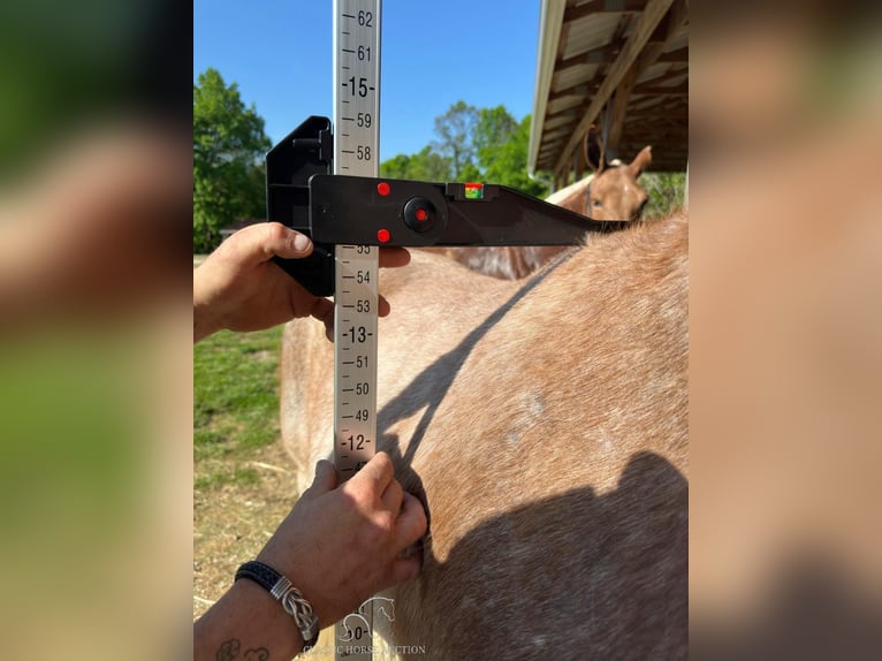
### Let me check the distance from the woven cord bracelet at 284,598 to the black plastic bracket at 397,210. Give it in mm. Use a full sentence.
The distance separating the woven cord bracelet at 284,598 and the black plastic bracket at 397,210 is roughly 314 mm.

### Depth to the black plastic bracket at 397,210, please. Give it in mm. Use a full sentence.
The black plastic bracket at 397,210 sits 579 mm from the camera.

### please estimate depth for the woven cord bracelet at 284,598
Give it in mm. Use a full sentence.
From where the picture was taken, the woven cord bracelet at 284,598 is about 538 mm away.

